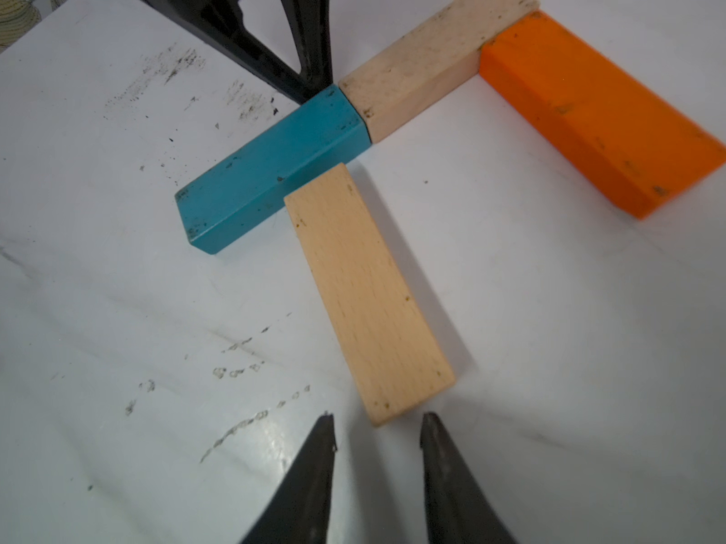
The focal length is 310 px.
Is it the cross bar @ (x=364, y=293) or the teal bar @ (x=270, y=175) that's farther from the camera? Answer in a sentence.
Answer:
Of the cross bar @ (x=364, y=293) and the teal bar @ (x=270, y=175), the one farther from the camera is the teal bar.
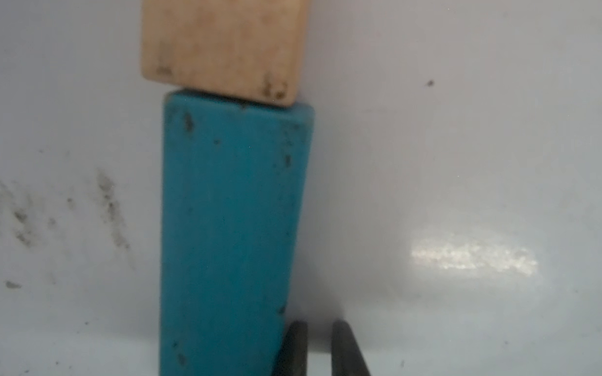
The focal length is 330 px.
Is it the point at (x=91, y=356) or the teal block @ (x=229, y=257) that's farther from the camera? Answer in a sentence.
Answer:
Of the point at (x=91, y=356) and the teal block @ (x=229, y=257), the one farther from the camera is the point at (x=91, y=356).
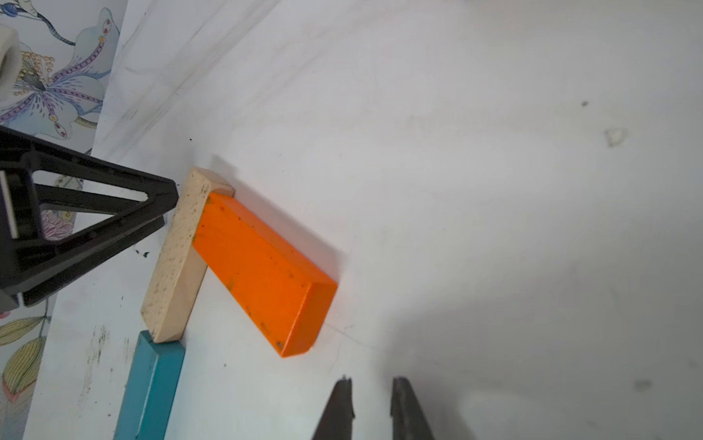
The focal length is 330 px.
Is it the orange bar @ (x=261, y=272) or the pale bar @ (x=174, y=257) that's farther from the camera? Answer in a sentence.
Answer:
Of the orange bar @ (x=261, y=272) and the pale bar @ (x=174, y=257), the one farther from the camera is the pale bar.
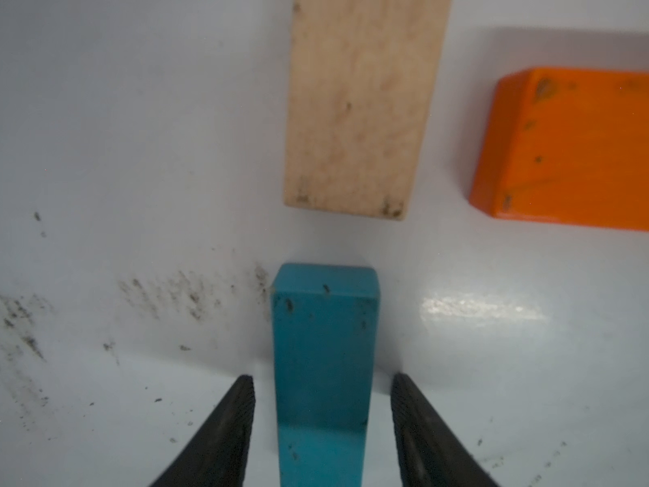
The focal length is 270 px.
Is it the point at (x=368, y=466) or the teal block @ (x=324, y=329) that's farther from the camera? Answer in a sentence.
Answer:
Of the point at (x=368, y=466) and the teal block @ (x=324, y=329), the one farther from the camera is the point at (x=368, y=466).
